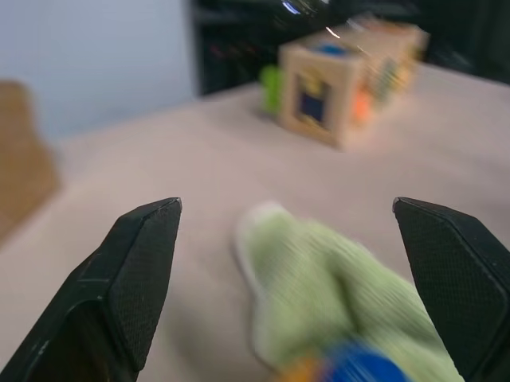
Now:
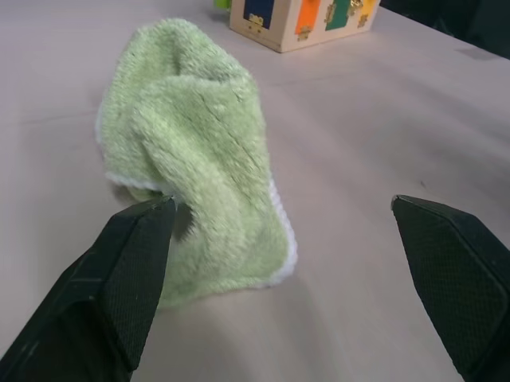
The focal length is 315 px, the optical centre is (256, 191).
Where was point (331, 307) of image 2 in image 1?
out of view
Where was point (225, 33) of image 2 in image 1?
[279, 134]
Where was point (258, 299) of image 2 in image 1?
out of view
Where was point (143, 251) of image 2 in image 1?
on the gripper
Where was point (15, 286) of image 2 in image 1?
out of view
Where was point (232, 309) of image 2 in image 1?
out of view
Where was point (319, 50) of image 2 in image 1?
[373, 135]
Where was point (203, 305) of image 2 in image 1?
out of view
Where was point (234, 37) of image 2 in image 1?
[290, 138]
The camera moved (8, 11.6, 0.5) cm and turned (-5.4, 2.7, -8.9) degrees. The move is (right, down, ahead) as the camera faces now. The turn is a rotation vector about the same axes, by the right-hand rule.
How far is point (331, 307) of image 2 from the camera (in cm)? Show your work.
Match in image 1: out of view, so can't triangulate
Estimated depth ≈ 16.9 cm
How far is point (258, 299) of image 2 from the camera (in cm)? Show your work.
Match in image 1: out of view, so can't triangulate
Estimated depth ≈ 16.6 cm
